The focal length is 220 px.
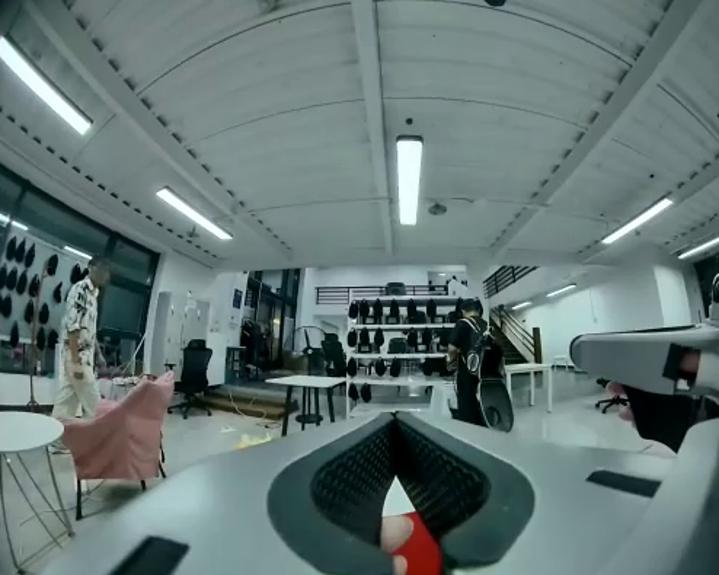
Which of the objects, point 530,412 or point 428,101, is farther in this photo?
point 530,412

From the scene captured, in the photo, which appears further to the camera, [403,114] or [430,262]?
[430,262]

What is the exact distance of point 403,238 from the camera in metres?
3.589

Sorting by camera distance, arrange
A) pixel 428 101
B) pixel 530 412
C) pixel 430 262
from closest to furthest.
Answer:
pixel 428 101, pixel 530 412, pixel 430 262

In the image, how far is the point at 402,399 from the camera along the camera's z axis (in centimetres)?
339.0

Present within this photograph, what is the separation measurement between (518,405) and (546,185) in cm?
345.5

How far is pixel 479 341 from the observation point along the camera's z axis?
1587mm

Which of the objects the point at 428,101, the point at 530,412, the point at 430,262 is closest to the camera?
the point at 428,101

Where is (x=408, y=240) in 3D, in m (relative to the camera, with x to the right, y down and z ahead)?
(0.826, -0.816, 3.701)

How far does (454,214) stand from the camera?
280.7 cm

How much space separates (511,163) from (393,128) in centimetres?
125.9

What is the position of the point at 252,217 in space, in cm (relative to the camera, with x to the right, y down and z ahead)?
(-155.9, -101.2, 306.7)

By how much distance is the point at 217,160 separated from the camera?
2.047m

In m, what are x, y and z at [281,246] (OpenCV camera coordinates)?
(-1.389, -0.727, 3.892)

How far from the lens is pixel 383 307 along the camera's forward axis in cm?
325.3

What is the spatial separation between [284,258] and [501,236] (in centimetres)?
387.7

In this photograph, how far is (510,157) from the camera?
1.717 meters

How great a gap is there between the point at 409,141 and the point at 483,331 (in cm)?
161.2

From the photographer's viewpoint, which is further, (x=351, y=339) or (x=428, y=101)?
(x=351, y=339)

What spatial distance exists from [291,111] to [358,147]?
678 millimetres

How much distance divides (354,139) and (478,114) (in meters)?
1.085

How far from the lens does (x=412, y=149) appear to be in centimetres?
147.4

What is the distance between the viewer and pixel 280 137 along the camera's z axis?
182.8 cm
